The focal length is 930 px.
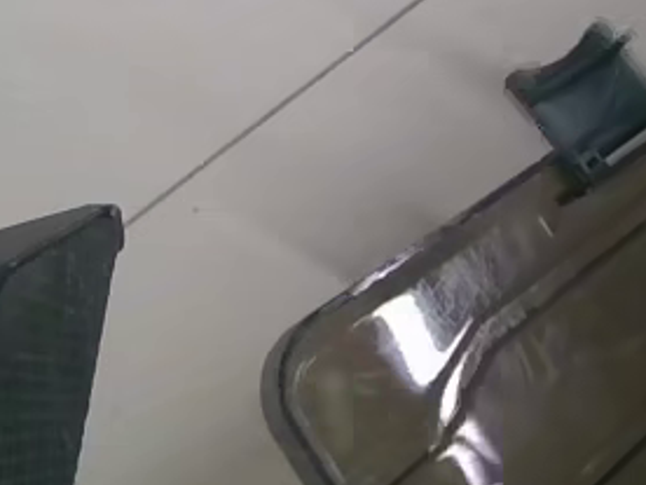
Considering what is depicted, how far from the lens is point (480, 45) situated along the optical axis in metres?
0.302

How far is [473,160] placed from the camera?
26.2cm

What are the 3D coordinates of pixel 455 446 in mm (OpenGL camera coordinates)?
(25, -39, -179)

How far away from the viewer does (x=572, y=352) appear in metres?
0.191

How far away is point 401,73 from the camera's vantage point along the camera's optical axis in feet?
0.960

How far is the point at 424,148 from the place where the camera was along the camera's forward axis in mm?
267

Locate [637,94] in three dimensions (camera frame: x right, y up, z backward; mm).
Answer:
(69, 32, -197)

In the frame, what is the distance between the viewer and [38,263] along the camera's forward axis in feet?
0.259

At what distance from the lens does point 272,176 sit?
26.2 centimetres

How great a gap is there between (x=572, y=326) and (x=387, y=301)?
4.1 centimetres

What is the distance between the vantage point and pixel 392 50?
302 millimetres

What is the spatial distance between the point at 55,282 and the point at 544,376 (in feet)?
0.419

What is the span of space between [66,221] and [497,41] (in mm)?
238

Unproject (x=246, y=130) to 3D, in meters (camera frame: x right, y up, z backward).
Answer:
(-0.023, 0.034, -0.278)

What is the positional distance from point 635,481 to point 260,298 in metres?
0.097

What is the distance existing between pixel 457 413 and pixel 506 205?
0.044 meters

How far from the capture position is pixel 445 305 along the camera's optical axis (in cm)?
18.4
